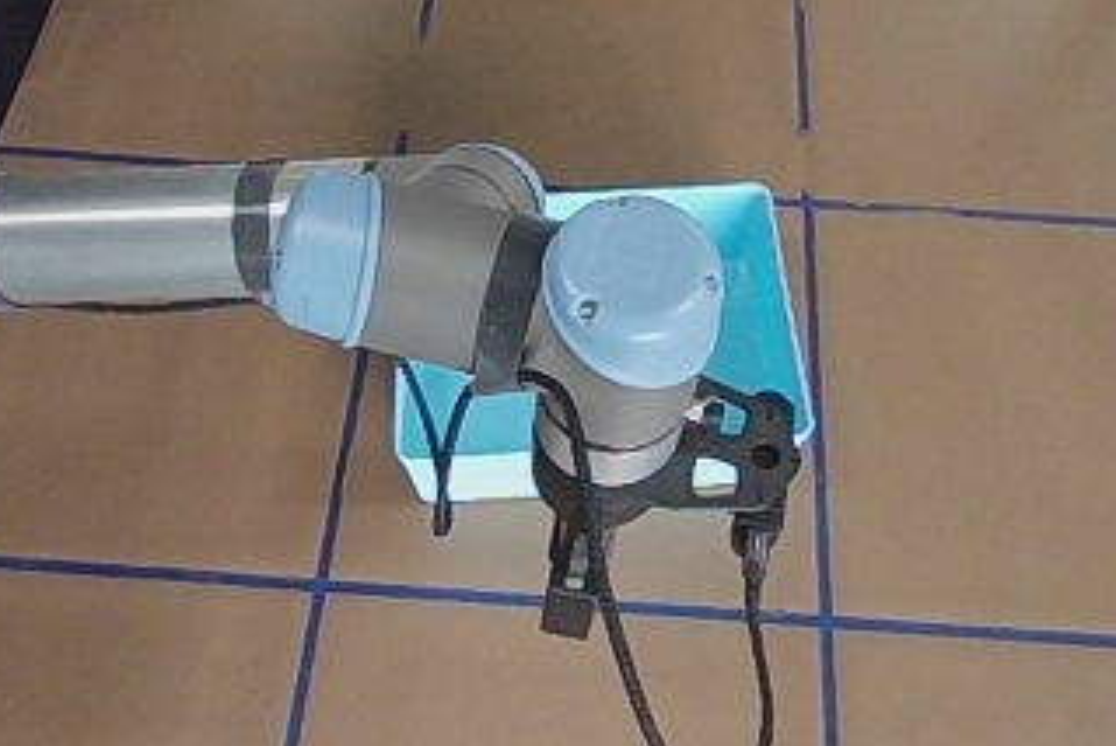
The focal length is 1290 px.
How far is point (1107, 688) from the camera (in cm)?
97.8
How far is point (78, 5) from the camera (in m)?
1.39
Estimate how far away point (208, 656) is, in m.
0.99
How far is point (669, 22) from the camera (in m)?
1.37
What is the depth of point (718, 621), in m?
1.00
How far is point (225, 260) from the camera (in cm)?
69.3
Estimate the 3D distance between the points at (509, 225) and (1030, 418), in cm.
71.7
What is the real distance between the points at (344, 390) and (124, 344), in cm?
20.7
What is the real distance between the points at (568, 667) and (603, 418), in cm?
48.2
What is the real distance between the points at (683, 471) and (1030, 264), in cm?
67.5
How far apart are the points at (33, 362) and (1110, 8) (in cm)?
114.0
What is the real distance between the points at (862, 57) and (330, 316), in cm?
91.2
